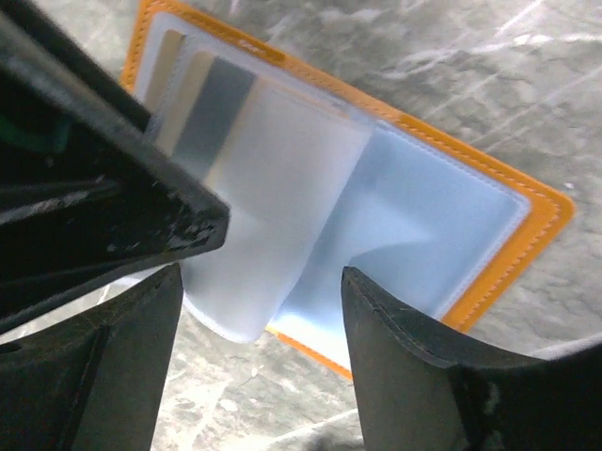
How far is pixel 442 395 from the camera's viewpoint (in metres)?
0.061

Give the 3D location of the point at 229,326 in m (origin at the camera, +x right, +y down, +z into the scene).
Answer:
(-0.028, 0.039, 0.156)

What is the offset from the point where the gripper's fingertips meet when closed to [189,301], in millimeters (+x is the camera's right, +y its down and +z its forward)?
(-29, 12, 11)

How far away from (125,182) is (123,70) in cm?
9.7

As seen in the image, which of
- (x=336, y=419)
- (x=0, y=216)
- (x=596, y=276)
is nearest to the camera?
(x=0, y=216)

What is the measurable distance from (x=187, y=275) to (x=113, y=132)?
93mm

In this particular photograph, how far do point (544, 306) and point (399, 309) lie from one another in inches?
2.93

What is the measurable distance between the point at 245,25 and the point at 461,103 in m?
0.077

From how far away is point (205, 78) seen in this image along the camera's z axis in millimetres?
131

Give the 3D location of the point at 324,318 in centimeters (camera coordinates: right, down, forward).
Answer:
(0.9, 3.8, 17.0)

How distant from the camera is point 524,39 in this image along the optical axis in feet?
0.398

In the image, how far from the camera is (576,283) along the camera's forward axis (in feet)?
0.460

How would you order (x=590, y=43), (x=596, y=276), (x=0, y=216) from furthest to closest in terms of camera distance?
(x=596, y=276) → (x=590, y=43) → (x=0, y=216)

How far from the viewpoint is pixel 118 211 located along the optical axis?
8.3 cm

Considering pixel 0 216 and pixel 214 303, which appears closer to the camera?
pixel 0 216

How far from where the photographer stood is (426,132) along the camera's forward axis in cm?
13.1

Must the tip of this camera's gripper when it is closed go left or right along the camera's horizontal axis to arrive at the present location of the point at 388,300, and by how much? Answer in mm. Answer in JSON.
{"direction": "right", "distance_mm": 38}

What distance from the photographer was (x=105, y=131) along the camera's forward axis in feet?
0.228

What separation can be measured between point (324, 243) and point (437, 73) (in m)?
0.070

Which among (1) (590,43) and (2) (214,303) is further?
(2) (214,303)

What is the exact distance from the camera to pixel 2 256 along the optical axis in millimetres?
73

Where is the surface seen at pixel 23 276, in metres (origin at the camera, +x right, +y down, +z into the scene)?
(-0.055, 0.010, 0.078)

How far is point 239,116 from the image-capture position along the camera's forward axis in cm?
13.0

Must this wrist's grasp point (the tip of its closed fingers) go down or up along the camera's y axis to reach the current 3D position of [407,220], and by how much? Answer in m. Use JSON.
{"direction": "up", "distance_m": 0.020}

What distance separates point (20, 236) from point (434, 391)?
7.7cm

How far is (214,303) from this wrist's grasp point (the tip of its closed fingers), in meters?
0.022
